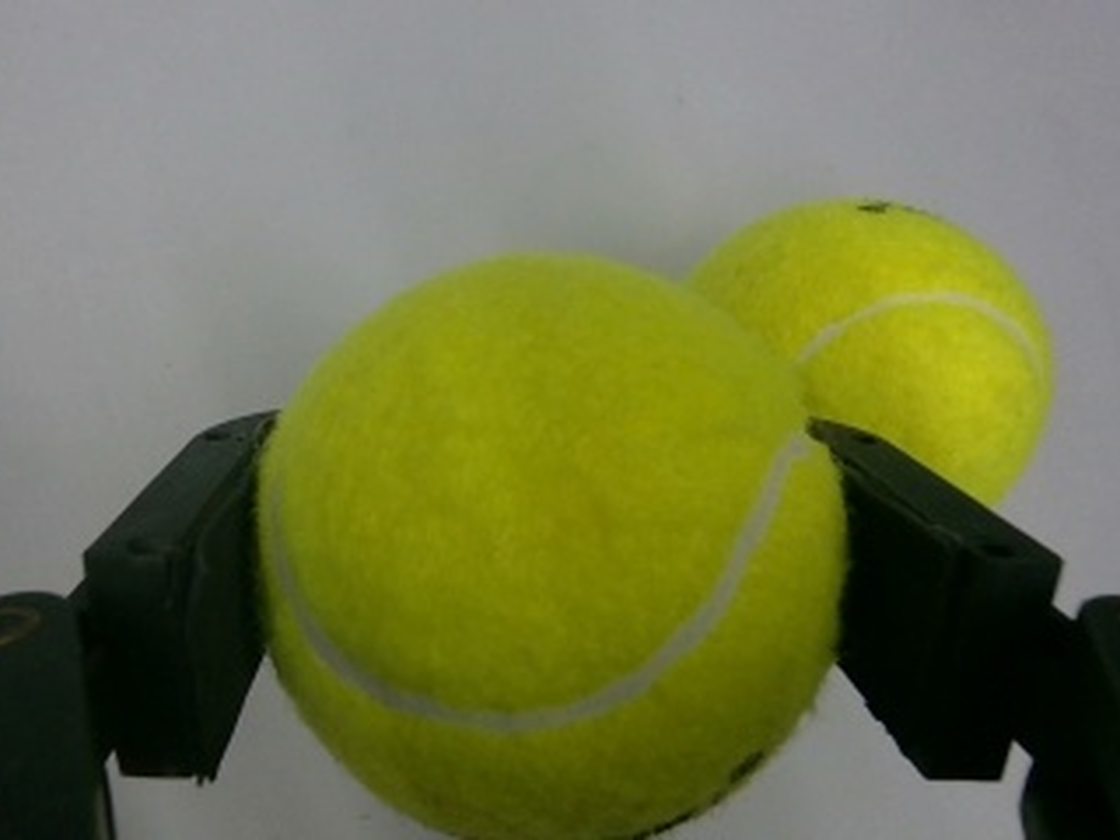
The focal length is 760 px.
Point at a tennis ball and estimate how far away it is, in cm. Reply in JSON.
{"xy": [554, 516], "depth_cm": 6.8}
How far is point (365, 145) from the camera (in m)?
0.165
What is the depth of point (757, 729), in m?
0.068
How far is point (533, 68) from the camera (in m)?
0.174
